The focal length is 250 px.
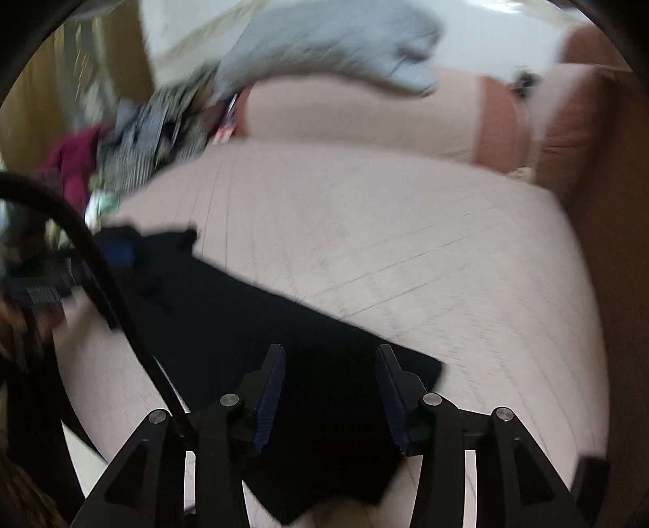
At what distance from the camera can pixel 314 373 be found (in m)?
0.164

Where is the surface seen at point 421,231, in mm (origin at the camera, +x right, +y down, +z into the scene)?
(110, -63, 265)

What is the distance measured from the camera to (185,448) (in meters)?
0.063

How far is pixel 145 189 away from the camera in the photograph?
0.479m

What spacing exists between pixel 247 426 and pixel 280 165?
458 millimetres

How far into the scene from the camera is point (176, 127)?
0.529 metres

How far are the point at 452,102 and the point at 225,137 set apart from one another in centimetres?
65.5

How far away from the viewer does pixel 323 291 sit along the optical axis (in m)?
0.223

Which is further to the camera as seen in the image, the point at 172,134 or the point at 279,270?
the point at 172,134

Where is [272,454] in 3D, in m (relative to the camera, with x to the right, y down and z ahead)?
(-0.033, 0.104, 0.127)

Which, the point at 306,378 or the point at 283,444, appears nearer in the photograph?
the point at 283,444

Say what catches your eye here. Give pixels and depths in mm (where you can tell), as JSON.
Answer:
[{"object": "pant leg", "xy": [227, 308], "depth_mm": 207}, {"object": "black cable", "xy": [101, 284]}]

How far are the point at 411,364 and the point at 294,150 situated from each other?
0.494m

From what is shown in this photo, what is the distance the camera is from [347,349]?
0.173 metres

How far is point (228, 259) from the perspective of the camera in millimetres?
267

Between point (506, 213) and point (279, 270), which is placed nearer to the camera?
point (279, 270)

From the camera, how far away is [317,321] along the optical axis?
19.3 cm

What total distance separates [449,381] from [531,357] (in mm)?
87
